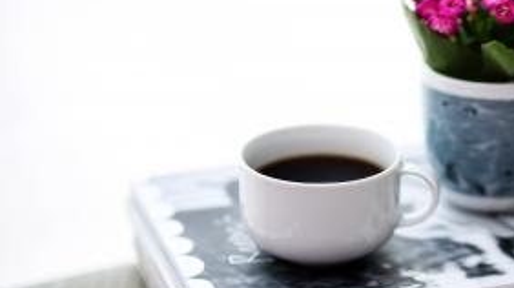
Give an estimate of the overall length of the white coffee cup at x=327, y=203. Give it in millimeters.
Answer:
108
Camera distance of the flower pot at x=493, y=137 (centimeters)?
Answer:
112.1
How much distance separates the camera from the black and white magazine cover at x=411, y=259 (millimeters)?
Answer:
1080
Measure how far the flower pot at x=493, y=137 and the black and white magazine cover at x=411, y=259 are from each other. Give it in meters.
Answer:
0.094
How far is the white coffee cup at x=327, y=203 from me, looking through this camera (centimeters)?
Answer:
103.9
